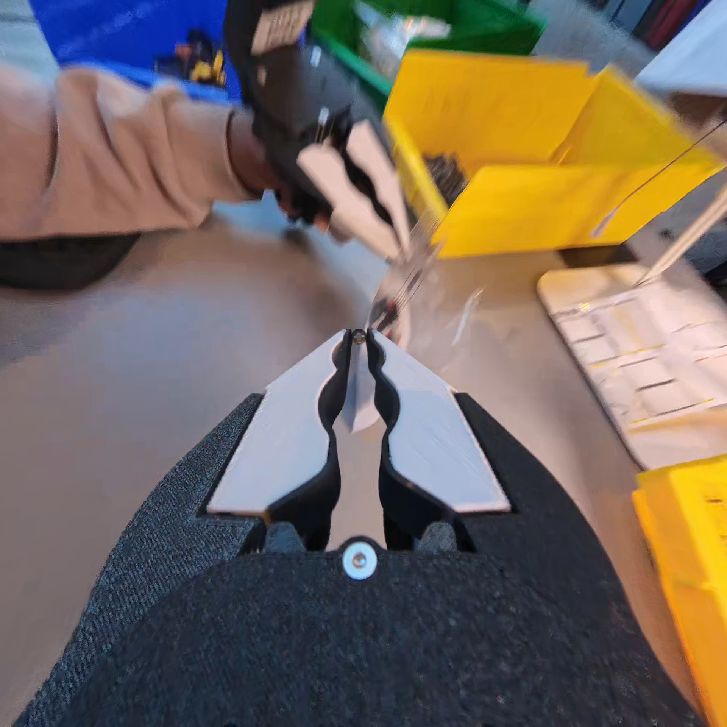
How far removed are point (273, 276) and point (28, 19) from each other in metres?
3.174

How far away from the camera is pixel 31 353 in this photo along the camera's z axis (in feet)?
0.767

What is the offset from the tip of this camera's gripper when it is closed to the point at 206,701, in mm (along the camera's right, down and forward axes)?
(-20, 57, -115)

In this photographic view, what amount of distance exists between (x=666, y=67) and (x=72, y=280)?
0.483 metres

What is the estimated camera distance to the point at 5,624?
0.163m

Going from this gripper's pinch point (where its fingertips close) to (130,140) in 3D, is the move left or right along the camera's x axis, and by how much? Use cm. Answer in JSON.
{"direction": "left", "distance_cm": 17.7}

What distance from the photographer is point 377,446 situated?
23.4 centimetres

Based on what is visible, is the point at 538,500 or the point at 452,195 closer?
the point at 538,500

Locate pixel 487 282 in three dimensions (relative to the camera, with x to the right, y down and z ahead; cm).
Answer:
(13.4, -8.8, 33.1)

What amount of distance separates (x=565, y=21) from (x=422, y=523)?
17.830 ft

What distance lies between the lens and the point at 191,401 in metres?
0.232

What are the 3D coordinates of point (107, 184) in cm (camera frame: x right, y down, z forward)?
(-20.4, -14.3, 24.3)

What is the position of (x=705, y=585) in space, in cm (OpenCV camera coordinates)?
(19.2, 12.4, 17.1)

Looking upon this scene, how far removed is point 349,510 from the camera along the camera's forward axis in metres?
0.211

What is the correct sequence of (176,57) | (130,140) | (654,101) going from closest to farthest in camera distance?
(130,140)
(654,101)
(176,57)

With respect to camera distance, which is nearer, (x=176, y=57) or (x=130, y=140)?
(x=130, y=140)

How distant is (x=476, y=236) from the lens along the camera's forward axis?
1.038ft

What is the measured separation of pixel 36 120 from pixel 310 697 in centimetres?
37.3

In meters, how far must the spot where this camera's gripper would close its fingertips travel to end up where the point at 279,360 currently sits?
0.127

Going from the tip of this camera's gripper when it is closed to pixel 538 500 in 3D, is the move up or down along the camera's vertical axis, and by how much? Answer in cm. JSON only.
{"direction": "down", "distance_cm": 4.4}

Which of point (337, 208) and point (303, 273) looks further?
point (303, 273)

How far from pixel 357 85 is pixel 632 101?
0.349 m

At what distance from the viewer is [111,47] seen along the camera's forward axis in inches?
15.28

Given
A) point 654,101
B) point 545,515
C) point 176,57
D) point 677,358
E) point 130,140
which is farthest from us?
point 176,57

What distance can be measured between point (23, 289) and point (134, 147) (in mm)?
152

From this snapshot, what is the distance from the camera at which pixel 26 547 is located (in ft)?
0.588

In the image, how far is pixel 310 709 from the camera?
0.123ft
